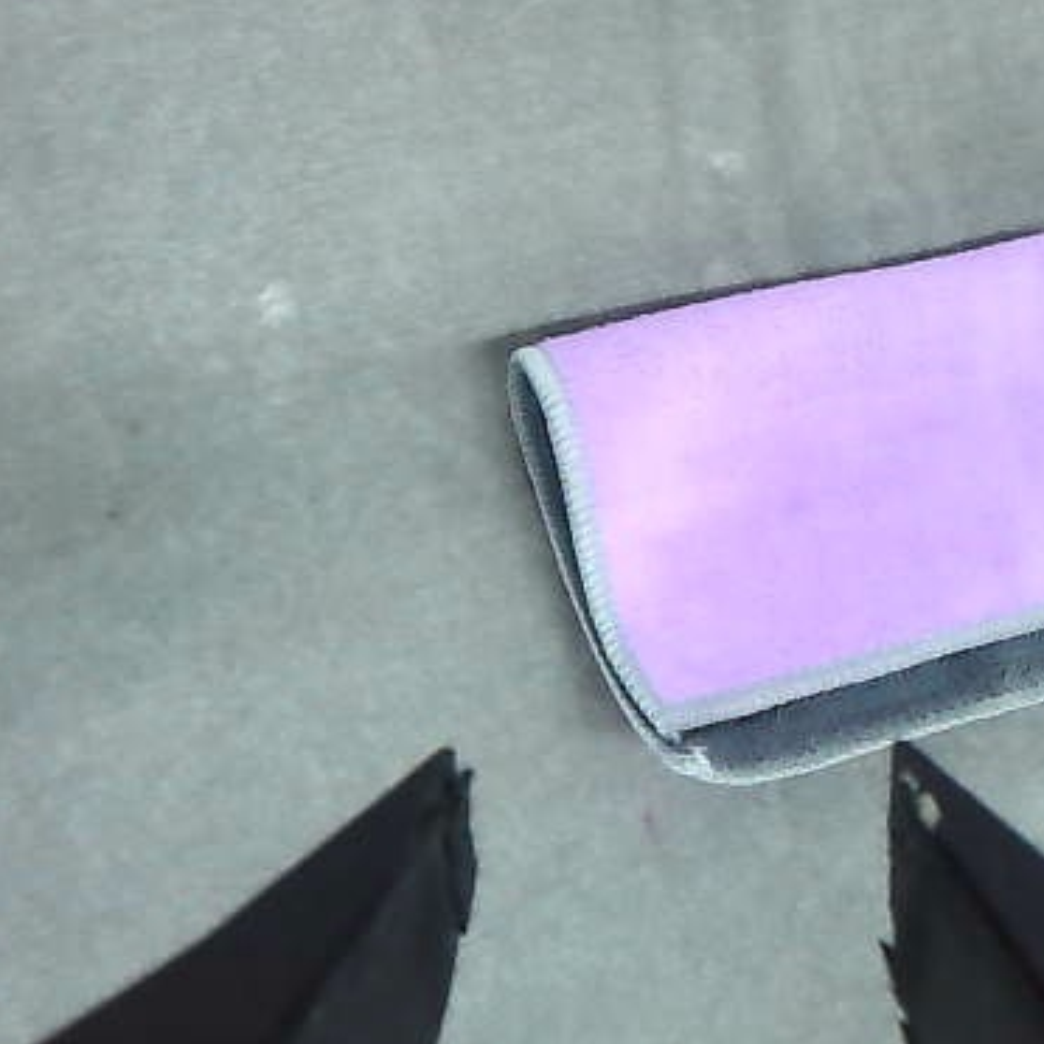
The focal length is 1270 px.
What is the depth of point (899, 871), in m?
0.115
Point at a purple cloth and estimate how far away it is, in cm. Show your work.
Pixel: (843, 470)
Endpoints: (956, 257), (1038, 610)
Span in pixels = sqrt((1038 - 956)**2 + (610 - 257)**2) = 362 px
True span ~ 9.8 cm
Distance from the camera = focal length * true span / span in pixels = 1270 * 9.8 / 362 = 34.4 cm
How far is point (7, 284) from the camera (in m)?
0.288
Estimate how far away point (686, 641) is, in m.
0.305
